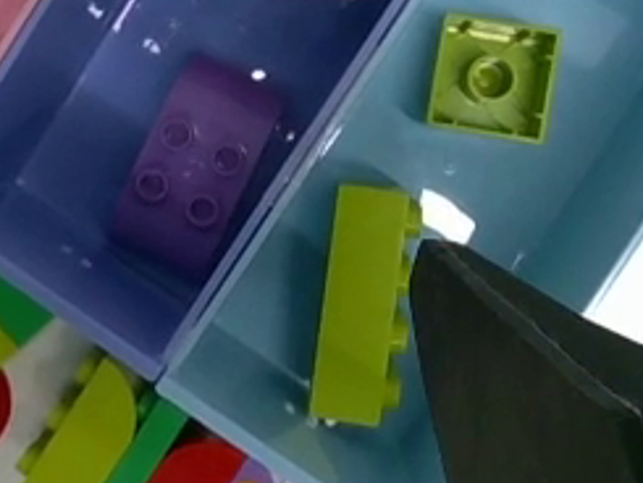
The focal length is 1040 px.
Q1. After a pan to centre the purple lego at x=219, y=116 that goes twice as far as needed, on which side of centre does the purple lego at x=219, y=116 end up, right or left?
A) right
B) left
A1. A)

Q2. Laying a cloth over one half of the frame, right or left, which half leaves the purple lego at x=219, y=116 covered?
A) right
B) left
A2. B)

